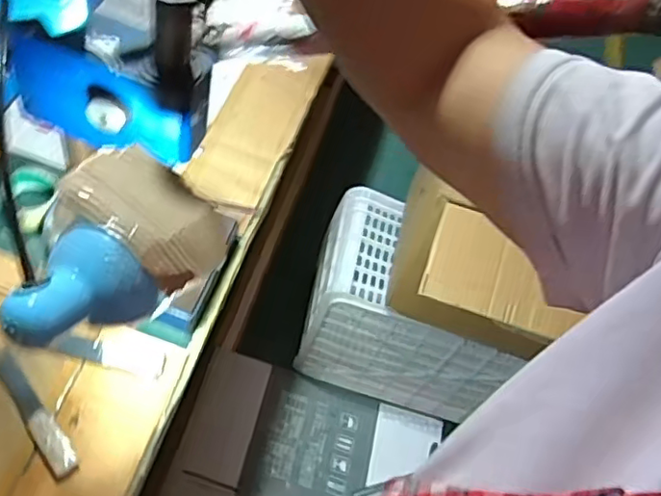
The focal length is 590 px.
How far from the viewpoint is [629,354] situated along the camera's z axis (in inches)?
8.73

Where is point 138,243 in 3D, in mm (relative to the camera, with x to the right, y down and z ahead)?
(-167, -4, 497)

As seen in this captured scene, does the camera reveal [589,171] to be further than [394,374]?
No

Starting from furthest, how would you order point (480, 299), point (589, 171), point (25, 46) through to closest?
point (480, 299) > point (25, 46) > point (589, 171)

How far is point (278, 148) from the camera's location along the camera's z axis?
1.00 m

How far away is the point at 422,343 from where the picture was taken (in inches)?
50.46

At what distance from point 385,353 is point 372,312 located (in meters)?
0.15

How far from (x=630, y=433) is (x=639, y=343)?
0.104 feet

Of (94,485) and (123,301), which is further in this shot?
(94,485)

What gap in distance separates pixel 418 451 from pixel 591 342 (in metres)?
1.33

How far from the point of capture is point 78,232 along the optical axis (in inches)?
19.06

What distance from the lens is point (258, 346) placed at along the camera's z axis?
5.173ft

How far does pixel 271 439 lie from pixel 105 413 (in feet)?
2.54

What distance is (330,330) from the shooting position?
4.441 feet

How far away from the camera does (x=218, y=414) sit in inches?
56.03

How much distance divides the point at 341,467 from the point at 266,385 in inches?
10.24

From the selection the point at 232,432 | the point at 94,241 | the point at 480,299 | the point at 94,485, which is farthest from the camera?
the point at 232,432

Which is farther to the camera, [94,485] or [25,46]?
[94,485]

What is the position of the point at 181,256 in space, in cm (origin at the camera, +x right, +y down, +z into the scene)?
(-13.6, 0.8, 52.7)

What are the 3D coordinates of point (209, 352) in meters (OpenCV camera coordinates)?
(-0.312, 0.269, 1.494)

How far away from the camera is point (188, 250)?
0.53 meters

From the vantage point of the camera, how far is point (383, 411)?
5.016 feet

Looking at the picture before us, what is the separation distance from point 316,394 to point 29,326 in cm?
114.2
